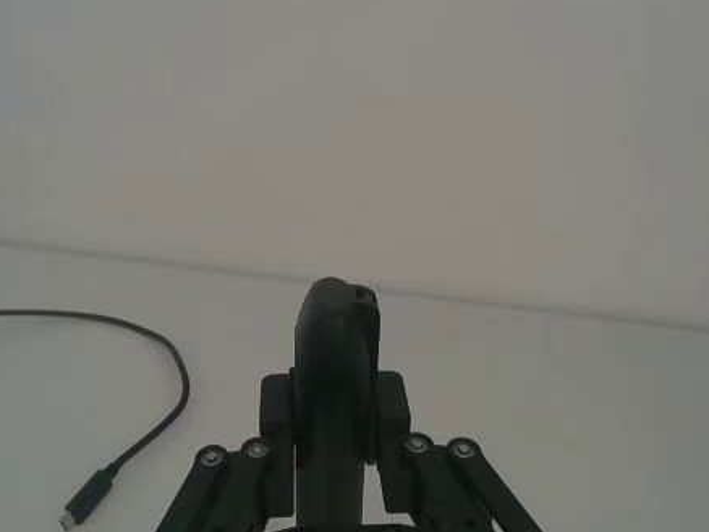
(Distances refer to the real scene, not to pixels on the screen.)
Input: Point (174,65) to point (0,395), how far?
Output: I'd say 30.9 cm.
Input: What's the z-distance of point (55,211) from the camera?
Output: About 61.5 cm from the camera.
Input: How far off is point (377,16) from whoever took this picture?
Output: Maybe 49.0 cm.
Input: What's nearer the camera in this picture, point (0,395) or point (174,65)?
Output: That's point (0,395).
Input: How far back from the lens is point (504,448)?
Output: I'd say 34.5 cm.
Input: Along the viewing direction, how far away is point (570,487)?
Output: About 32.3 cm from the camera.
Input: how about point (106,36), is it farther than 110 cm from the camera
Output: no
